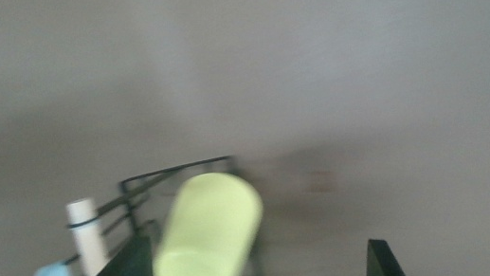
The gap between the jaw tips and the yellow cup seen at x=213, y=220 is about 10.9 cm.
